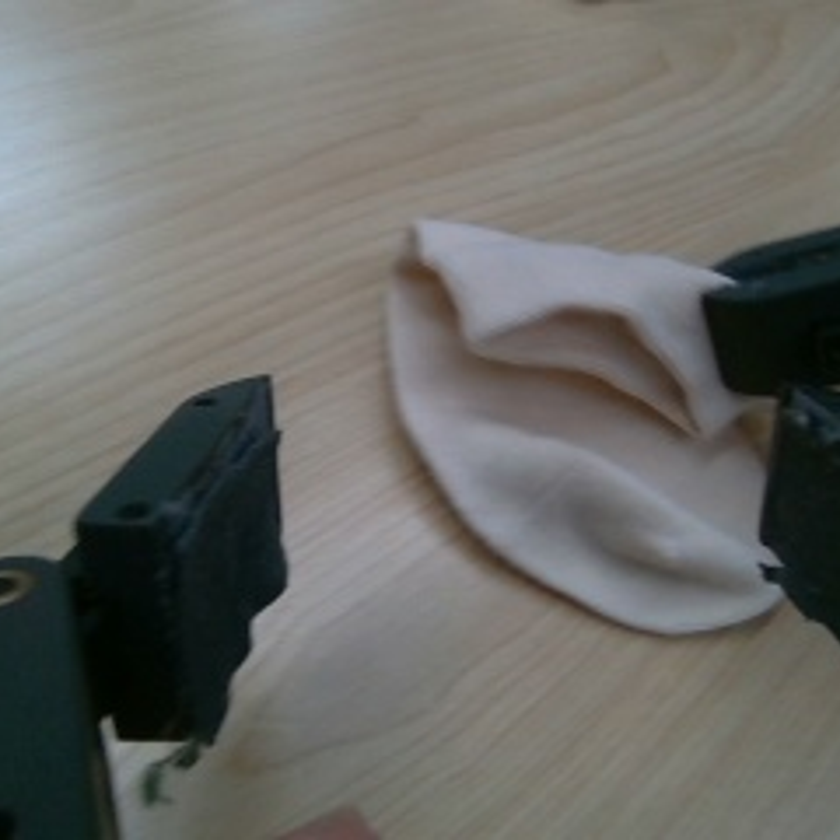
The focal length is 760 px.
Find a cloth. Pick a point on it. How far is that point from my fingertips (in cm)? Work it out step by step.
Where the fingertips would meet: at (513, 470), depth ≈ 11.4 cm
Cloth: at (568, 411), depth ≈ 17.2 cm
Forward = object depth - fingertip depth = 17.2 - 11.4 = 5.8 cm
Right of the fingertips ≈ 1.7 cm
Down from the fingertips ≈ -1.0 cm
Distance = √(forward² + right² + down²) = √(5.8² + 1.7² + (-1.0)²) = 6.1 cm
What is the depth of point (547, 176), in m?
0.240
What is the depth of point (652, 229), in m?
0.236
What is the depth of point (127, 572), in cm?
6.6
